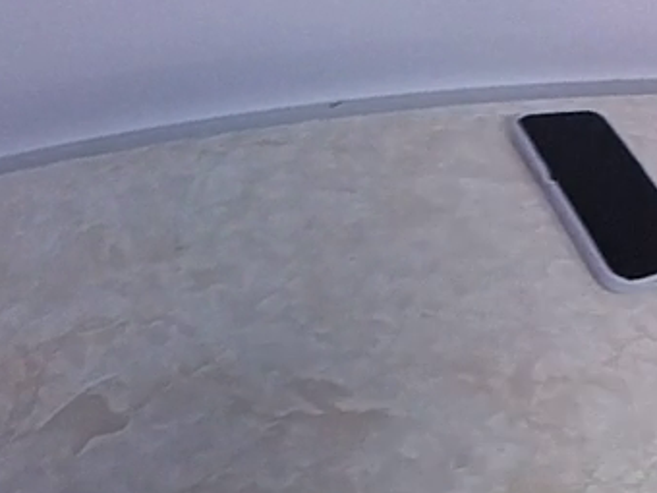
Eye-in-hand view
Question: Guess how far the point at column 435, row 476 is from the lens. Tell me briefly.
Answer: Estimated at 11.2 inches.

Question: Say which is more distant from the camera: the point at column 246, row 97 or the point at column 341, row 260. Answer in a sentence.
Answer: The point at column 246, row 97 is further.

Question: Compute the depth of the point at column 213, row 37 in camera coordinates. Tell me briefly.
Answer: Depth: 16.8 inches.

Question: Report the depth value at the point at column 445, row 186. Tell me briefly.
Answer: About 16.2 inches from the camera.

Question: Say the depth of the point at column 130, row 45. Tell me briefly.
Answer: 16.3 inches.

